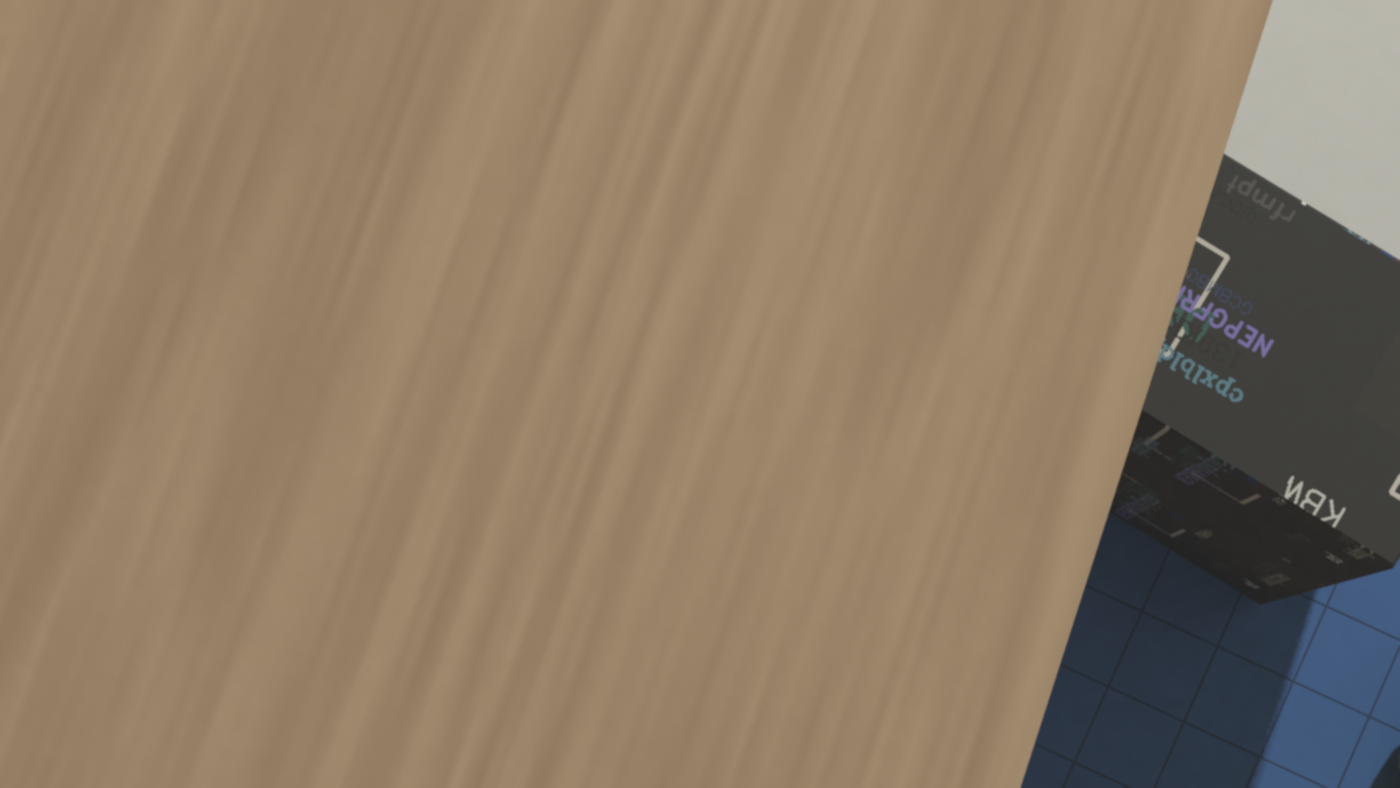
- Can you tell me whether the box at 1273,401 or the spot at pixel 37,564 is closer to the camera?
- The spot at pixel 37,564
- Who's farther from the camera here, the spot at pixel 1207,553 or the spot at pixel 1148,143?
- The spot at pixel 1207,553
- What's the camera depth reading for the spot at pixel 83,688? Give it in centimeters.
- Approx. 32.6 cm
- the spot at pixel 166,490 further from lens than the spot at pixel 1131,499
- Nope
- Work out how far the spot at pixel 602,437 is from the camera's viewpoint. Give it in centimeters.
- Approx. 32.9 cm
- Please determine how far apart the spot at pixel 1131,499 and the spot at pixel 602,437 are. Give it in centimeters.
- Approx. 49.1 cm
